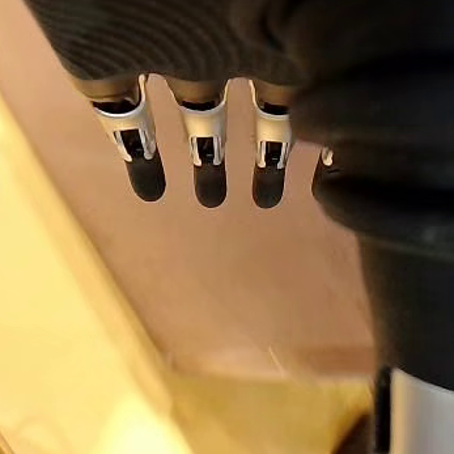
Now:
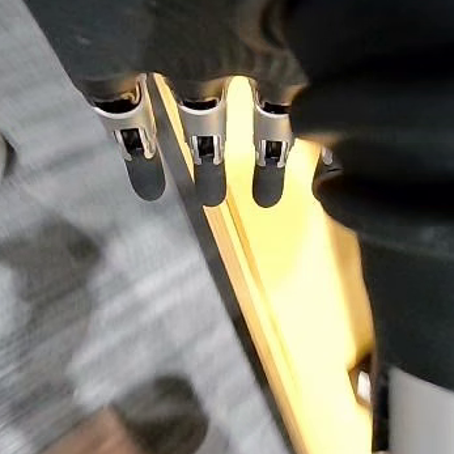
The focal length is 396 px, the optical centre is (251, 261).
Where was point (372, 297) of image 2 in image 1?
on the gripper
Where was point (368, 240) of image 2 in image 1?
on the gripper
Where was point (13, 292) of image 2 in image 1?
out of view
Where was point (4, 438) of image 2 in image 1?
out of view
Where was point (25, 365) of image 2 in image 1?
out of view
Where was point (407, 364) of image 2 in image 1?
on the gripper
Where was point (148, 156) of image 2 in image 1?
on the gripper
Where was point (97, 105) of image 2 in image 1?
on the gripper
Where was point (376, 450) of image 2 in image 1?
on the gripper
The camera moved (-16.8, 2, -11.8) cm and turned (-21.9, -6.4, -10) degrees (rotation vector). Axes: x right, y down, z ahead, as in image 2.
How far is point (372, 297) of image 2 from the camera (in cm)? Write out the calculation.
In image 1: it moves with the camera, so can't triangulate
Depth ≈ 6.7 cm
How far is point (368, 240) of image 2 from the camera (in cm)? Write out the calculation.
In image 1: it moves with the camera, so can't triangulate
Depth ≈ 6.0 cm
